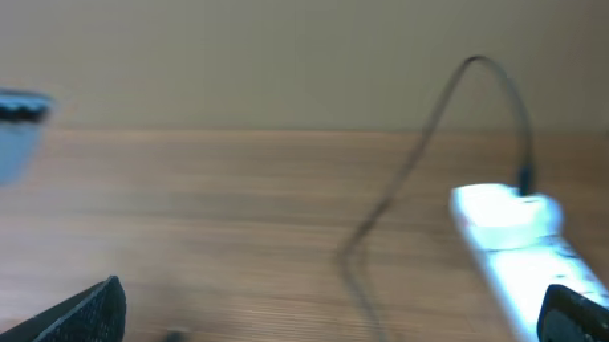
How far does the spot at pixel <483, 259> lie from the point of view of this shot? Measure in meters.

About 0.373 m.

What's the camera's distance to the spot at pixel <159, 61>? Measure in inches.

About 25.8 in.

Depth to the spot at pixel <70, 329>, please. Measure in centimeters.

About 8.0 cm.

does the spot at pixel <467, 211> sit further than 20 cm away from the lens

Yes.

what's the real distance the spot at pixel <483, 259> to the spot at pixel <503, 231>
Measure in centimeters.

About 4.8 cm.

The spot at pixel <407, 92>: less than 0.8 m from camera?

Yes.

